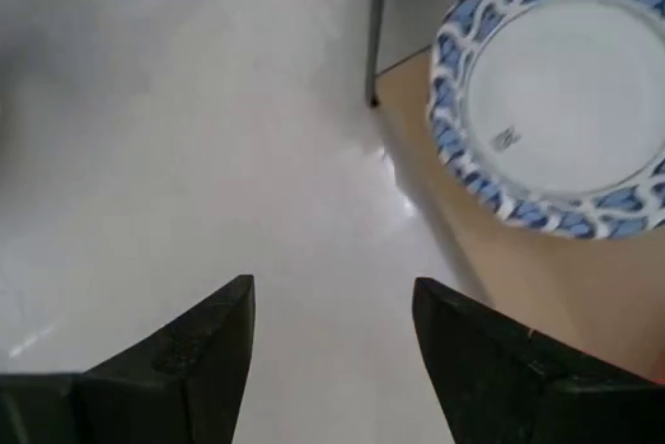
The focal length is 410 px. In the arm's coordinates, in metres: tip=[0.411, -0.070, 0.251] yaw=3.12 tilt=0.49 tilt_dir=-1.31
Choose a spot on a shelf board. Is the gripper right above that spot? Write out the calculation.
Shelf board: pixel (483, 279)
Spot straight below the gripper: (350, 275)
Error right in the image ≈ 0.103 m
Error up in the image ≈ -0.003 m
Image right, in the arm's axes = (cos(yaw), sin(yaw)) = (cos(3.12), sin(3.12)) = (-1.000, 0.022)
Image up, in the arm's axes = (-sin(yaw), cos(yaw)) = (-0.022, -1.000)
Move = error right × image right + error up × image up = 0.103 × (-1.000, 0.022) + (-0.003) × (-0.022, -1.000) = (-0.103, 0.005) m
New position = tip + move = (0.411, -0.070) + (-0.103, 0.005) = (0.308, -0.065) m
Length of the move = √((-0.103)² + 0.005²) = 0.103 m
Lined up (within 0.02 m)? 0.103 ≥ 0.02, so no
